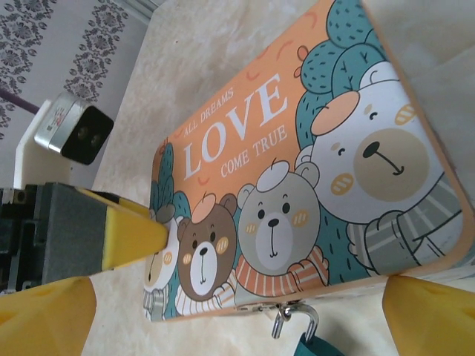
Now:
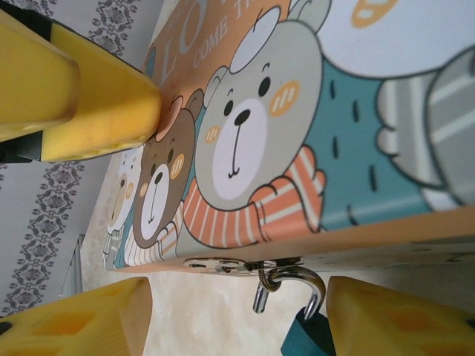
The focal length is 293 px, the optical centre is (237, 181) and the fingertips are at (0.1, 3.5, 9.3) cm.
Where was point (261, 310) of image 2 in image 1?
[277, 336]
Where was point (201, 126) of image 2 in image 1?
[239, 221]
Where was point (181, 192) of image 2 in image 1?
[231, 263]
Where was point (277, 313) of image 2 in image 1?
[281, 341]
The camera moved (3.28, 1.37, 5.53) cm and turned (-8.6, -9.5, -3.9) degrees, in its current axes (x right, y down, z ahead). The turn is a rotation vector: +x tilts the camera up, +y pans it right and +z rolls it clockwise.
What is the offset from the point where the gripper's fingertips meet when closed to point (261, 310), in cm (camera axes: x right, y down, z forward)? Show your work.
In image 1: (277, 336)
Lens distortion: small
With the camera's turn undone = (277, 336) rotated by (8.6, 9.5, 3.9) degrees = (315, 291)
Parallax in x = 315 - 261 = 54 px
Pixels from centre = 315 - 237 = 78 px
Depth = (focal length · move right - pixels from centre · move ahead) / parallax = (293 · 3.28 - 78 · 5.53) / 54 = (961.04 - 431.34) / 54 = 529.7 / 54 = 9.8 cm
Right of the camera = (x - centre x) · depth / focal length = (261 - 237) · 9.8 / 293 = 0.8 cm
Down from the camera = (y - centre y) · depth / focal length = (310 - 181) · 9.8 / 293 = 4.3 cm
From the fingertips = (right, down, depth) - fingertips = (0.8, 4.3, 9.8) - (0.1, 3.5, 9.3) = (0.7, 0.8, 0.5) cm
Between the fingers? yes
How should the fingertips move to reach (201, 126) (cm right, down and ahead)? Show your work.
In image 1: (239, 221)
Lens distortion: small
With the camera's turn undone = (239, 221) rotated by (8.6, 9.5, 3.9) degrees = (287, 179)
Parallax in x = 287 - 201 = 86 px
Pixels from centre = 287 - 237 = 50 px
Depth = (focal length · move right - pixels from centre · move ahead) / parallax = (293 · 3.28 - 50 · 5.53) / 86 = (961.04 - 276.5) / 86 = 684.54 / 86 = 8.0 cm
Right of the camera = (x - centre x) · depth / focal length = (201 - 237) · 8.0 / 293 = -1.0 cm
Down from the camera = (y - centre y) · depth / focal length = (126 - 181) · 8.0 / 293 = -1.5 cm
From the fingertips = (right, down, depth) - fingertips = (-1.0, -1.5, 8.0) - (0.1, 3.5, 9.3) = (-1.1, -5.0, -1.3) cm
Between the fingers? no
